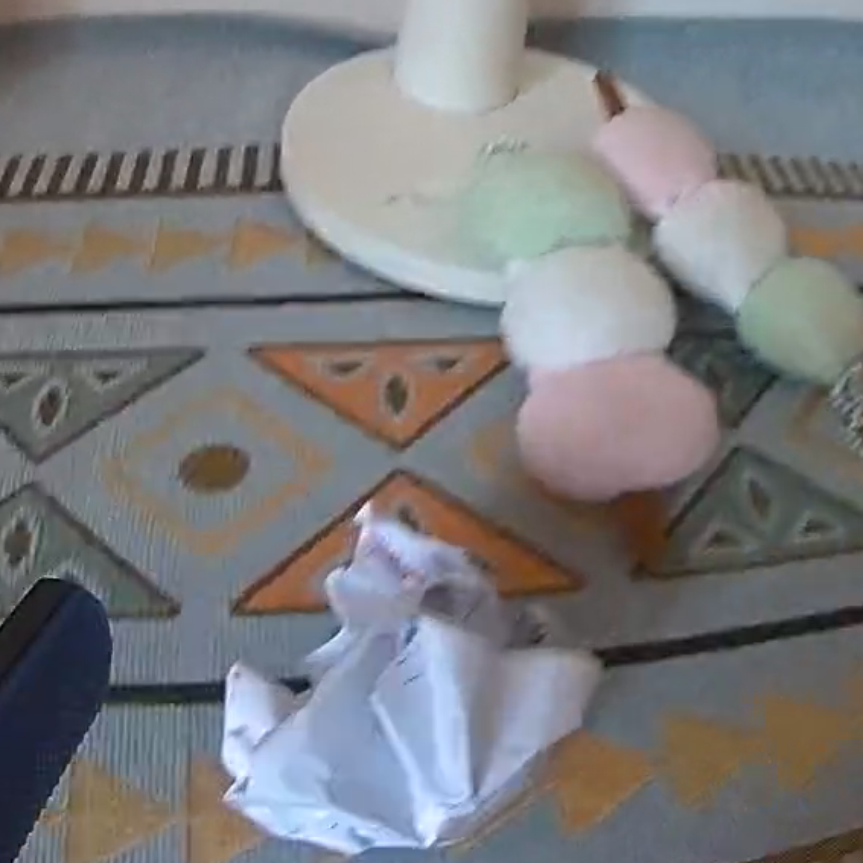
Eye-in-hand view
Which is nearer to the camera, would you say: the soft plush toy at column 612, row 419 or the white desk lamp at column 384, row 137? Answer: The soft plush toy.
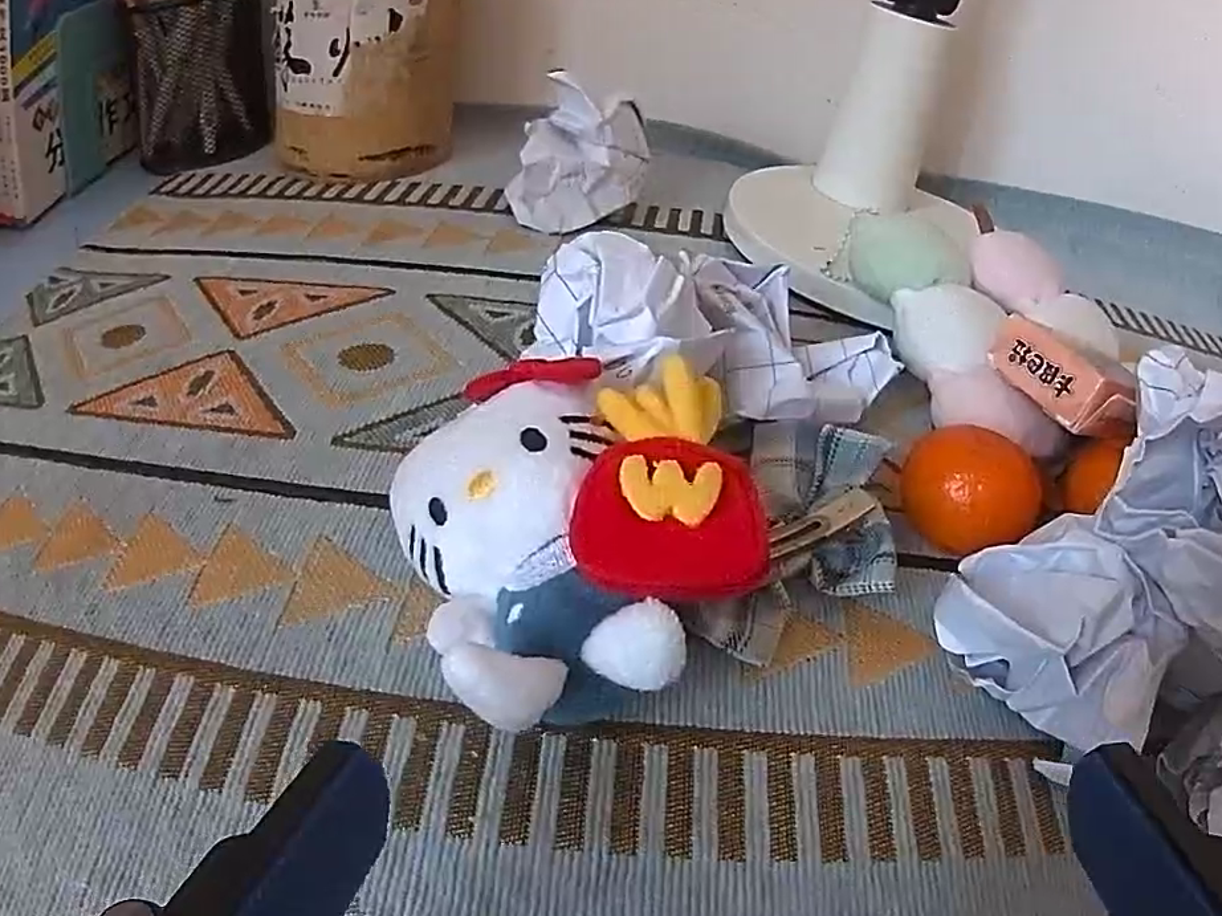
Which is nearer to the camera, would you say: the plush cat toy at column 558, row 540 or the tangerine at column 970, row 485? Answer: The plush cat toy.
